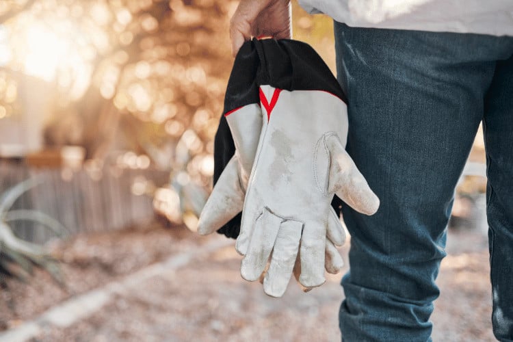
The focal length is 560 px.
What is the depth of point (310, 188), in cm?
66.1
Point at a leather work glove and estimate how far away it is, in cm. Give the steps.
Location: (297, 169)
Edges: (279, 296), (304, 44)
Apparent size = √((304 - 279)² + (296 - 44)²) = 253 px
Actual size ≈ 30.0 cm
Distance from the camera = focal length · actual size / apparent size = 560 · 30.0 / 253 = 66.4 cm
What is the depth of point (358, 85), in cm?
67.4
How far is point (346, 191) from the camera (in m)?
0.645
